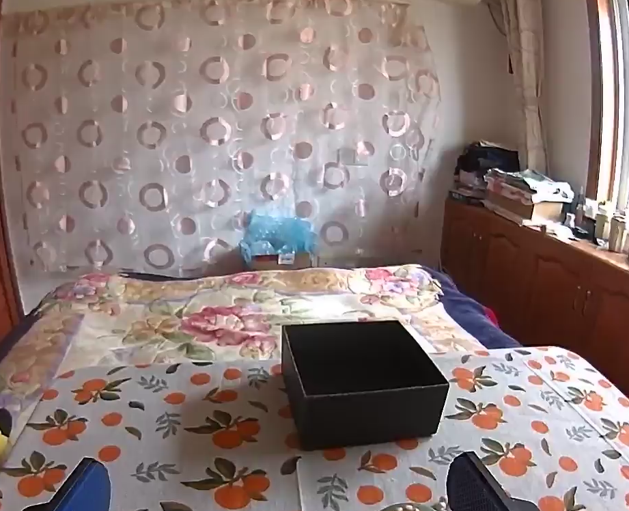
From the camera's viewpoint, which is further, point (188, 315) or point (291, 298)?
point (291, 298)

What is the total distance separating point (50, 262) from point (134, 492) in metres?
2.139

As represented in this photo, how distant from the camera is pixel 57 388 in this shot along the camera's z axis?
0.375m

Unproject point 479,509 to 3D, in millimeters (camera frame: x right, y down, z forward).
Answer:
(41, 58, 81)

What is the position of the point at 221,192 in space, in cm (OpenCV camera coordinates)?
(-46.8, -33.5, 212.1)

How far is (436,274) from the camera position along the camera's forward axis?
1632mm

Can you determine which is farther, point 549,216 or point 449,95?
point 449,95

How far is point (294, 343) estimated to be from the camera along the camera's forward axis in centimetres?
42.1

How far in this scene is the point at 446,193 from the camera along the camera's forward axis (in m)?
2.376

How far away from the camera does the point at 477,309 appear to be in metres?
1.369

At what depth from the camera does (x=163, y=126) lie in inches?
76.87

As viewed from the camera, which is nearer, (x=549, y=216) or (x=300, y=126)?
(x=549, y=216)

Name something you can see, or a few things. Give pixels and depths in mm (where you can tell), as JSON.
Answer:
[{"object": "floral bedspread", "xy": [240, 300], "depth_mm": 1356}, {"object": "empty black box", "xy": [362, 386]}]

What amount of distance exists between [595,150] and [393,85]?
3.588 feet

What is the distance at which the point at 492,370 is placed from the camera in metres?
0.458

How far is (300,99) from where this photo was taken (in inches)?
81.84

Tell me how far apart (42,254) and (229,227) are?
1.045 m

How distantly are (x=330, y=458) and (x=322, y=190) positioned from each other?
199.3 cm
